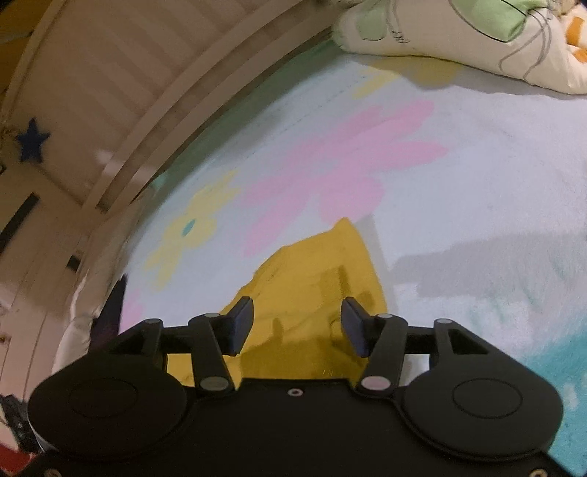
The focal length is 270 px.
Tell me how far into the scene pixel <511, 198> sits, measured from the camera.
The z-distance from the camera to pixel <511, 198> is 156 millimeters.
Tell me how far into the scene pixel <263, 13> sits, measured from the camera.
The z-distance from the camera to pixel <263, 13> is 662 millimeters.
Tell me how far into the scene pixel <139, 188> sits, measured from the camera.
The z-distance from the camera to pixel <139, 188> is 1013 millimeters.
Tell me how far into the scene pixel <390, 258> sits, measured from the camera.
The z-distance from the camera to pixel <390, 258> is 204 millimeters.
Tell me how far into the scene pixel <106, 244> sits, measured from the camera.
The z-distance from the camera to pixel <106, 244> is 857 millimeters.
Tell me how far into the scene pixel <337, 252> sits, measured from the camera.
The z-distance from the camera to pixel <337, 252> is 237 millimeters.
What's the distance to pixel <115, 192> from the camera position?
Pixel <115, 192> sits 1026 millimeters from the camera.
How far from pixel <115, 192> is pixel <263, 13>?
The actual distance between pixel <263, 13> and pixel <115, 192> is close to 962 millimeters.
